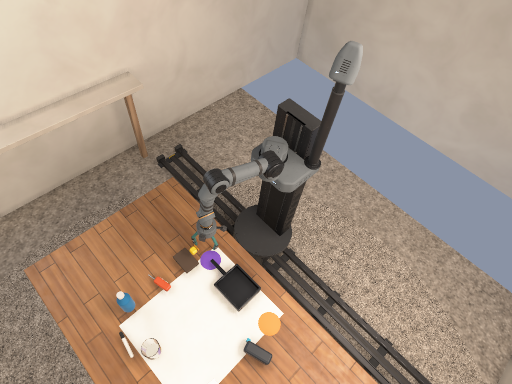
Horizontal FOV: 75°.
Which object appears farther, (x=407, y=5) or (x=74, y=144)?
(x=407, y=5)

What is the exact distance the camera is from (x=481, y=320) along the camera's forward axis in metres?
2.487

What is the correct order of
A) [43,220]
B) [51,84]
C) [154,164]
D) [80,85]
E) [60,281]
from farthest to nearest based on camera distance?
[154,164]
[43,220]
[80,85]
[51,84]
[60,281]

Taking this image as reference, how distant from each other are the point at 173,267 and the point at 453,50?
2904mm

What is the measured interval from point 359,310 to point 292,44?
9.977ft

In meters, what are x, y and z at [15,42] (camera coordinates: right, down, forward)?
(-1.396, -0.868, 1.925)

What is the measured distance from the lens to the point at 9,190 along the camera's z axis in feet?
8.242

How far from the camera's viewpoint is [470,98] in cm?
296.9

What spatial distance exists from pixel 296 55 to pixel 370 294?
3003mm

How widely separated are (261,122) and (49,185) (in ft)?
6.655

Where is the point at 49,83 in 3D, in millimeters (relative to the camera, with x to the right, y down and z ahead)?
(-1378, -724, 2213)

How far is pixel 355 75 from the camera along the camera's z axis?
1210 millimetres

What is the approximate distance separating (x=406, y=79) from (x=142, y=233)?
291.9 cm

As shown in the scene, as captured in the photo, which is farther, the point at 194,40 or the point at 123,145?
the point at 123,145

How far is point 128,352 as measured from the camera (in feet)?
4.829

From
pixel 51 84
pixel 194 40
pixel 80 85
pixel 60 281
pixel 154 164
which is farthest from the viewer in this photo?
pixel 154 164

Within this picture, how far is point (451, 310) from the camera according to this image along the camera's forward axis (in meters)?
2.510

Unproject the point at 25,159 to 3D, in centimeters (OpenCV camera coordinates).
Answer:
(-169.8, -23.9, 244.2)

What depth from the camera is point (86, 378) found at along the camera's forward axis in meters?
2.056

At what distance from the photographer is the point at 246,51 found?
3.430 metres

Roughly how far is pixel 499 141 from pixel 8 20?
12.404 feet

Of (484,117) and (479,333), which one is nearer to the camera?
(479,333)

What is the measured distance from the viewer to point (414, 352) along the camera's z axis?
2.316m
